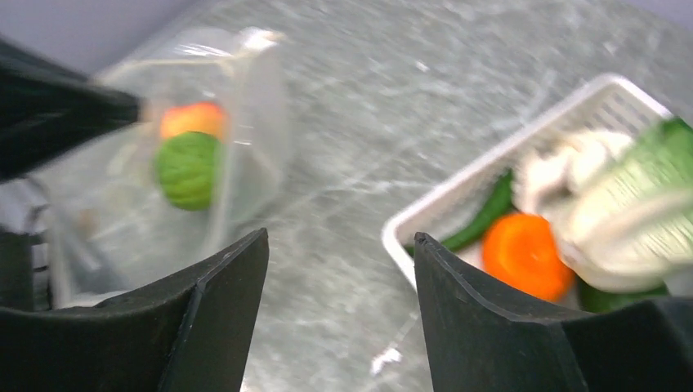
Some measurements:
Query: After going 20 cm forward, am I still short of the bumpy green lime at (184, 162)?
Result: no
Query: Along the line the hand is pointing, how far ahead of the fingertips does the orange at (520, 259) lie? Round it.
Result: 7 cm
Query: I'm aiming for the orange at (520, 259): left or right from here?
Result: right
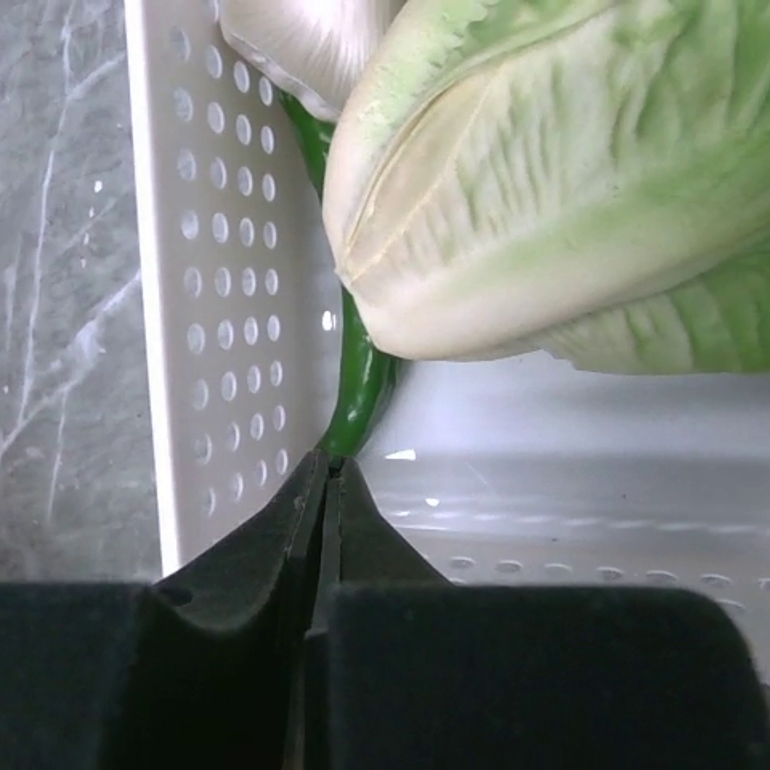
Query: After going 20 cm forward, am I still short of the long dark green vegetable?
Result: no
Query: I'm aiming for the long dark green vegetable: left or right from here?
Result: right
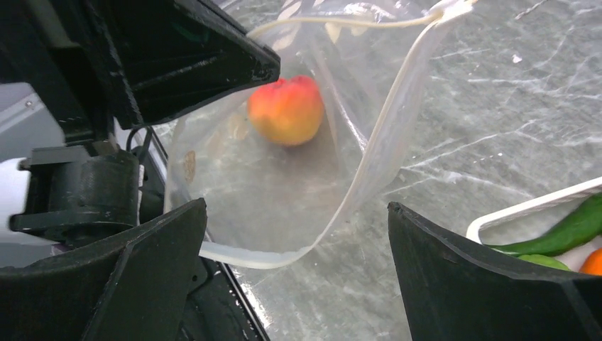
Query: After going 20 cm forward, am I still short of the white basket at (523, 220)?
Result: no
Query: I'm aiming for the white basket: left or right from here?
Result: right
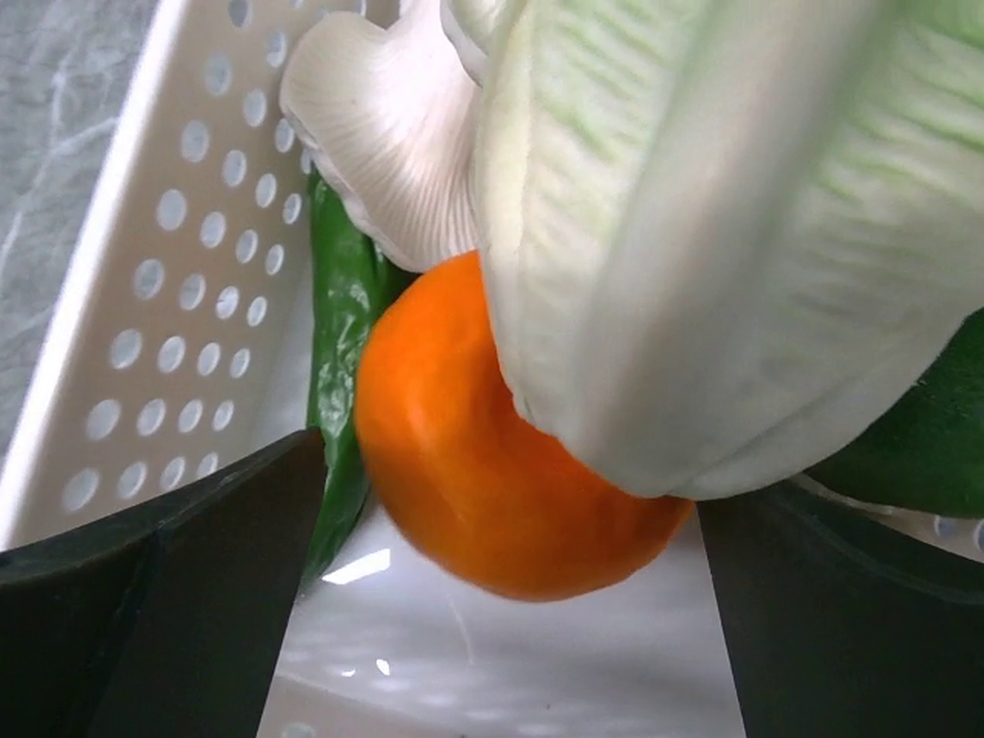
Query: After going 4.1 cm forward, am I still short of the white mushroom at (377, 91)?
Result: yes
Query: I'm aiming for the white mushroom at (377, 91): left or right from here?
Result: left
